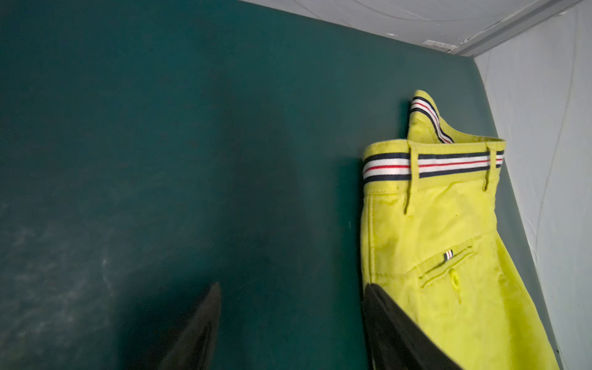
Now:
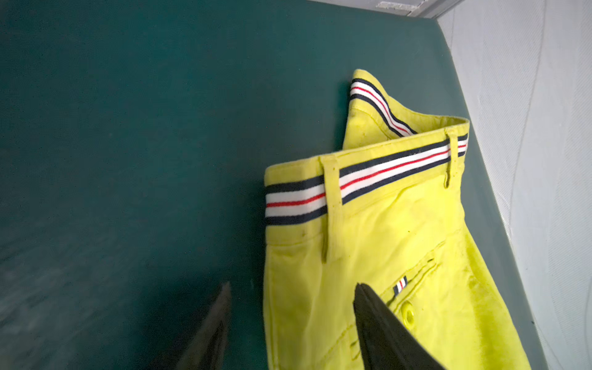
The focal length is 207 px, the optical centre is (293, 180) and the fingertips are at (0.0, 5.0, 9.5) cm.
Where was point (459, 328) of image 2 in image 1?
[491, 312]
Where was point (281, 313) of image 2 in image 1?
[379, 239]
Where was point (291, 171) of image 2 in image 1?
[392, 146]
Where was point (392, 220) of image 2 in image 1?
[445, 203]
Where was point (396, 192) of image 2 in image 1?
[448, 183]
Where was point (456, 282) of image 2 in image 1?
[488, 276]
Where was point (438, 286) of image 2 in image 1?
[475, 270]
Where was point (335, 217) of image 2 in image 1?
[414, 184]
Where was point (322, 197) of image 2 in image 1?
[409, 168]
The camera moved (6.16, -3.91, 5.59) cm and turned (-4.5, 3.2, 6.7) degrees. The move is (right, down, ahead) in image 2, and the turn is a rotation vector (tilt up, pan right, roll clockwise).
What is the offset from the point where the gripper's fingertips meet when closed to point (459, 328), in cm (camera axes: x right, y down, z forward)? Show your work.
Same point in image 1: (491, 312)
Lens distortion: small
Without the rotation = (491, 312) rotated by (4.5, -3.2, -6.7) degrees = (475, 264)
Parallax in y = 264 - 328 = -64 px
Pixels from centre = 264 - 180 = 84 px
Depth = (focal length * move down - pixels from centre * move ahead) / parallax = (207 * (-3.91) - 84 * 5.59) / (-64) = (-809.37 - 469.56) / (-64) = -1278.93 / (-64) = 20.0 cm
Right of the camera: about 16.1 cm
Down from the camera: about 13.5 cm
From the fingertips = (right, down, depth) - fingertips = (16.1, 13.5, 20.0) - (0.0, 5.0, 9.5) = (16.1, 8.5, 10.5) cm
Is that point where the fingertips would close? no
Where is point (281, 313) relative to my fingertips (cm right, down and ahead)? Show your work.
Same point in image 1: (379, 239)
Lens distortion: small
Without the rotation = (379, 239) rotated by (4.5, -3.2, -6.7) degrees = (370, 211)
Parallax in y = 211 - 313 = -102 px
Pixels from centre = 211 - 180 = 31 px
Depth = (focal length * move down - pixels from centre * move ahead) / parallax = (207 * (-3.91) - 31 * 5.59) / (-102) = (-809.37 - 173.29) / (-102) = -982.66 / (-102) = 9.6 cm
Right of the camera: about -0.5 cm
Down from the camera: about 5.8 cm
From the fingertips = (right, down, depth) - fingertips = (-0.5, 5.8, 9.6) - (0.0, 5.0, 9.5) = (-0.5, 0.8, 0.1) cm
Is that point where the fingertips would close? yes
